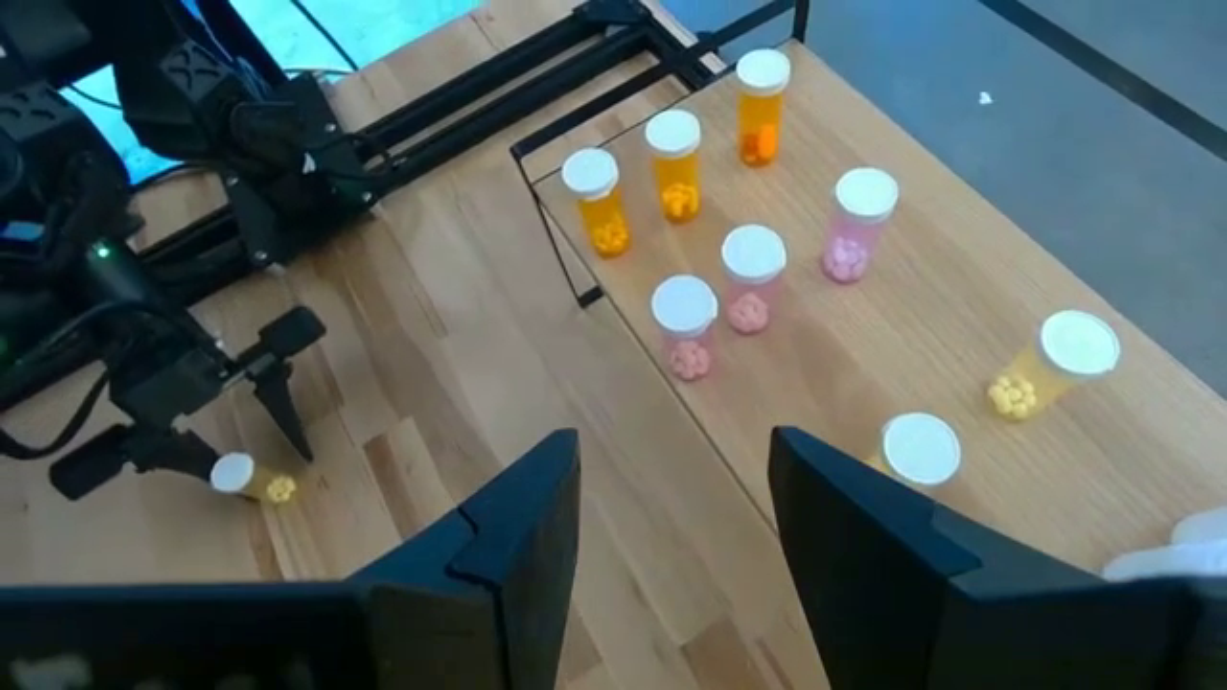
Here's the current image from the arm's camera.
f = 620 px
Question: If you rotated the image a full 360 degrees, which side of the pink medicine bottle at 867,188 would the yellow bottle at 675,133 be on, right or left?
Answer: Left

Question: Would a hand coming straight in from the right edge of the frame pass the pink medicine bottle at 867,188's horizontal position before reaching the yellow bottle at 675,133's?
Answer: Yes

Question: If the gripper ignored the item closer to the image's top edge, which of the white cap at 683,298 or the yellow bottle at 675,133 would it pick?
Answer: The white cap

Question: To crop the yellow bottle at 675,133 out of the photo while keeping the white cap at 683,298, which edge should you trim from: top or bottom?
Answer: Top

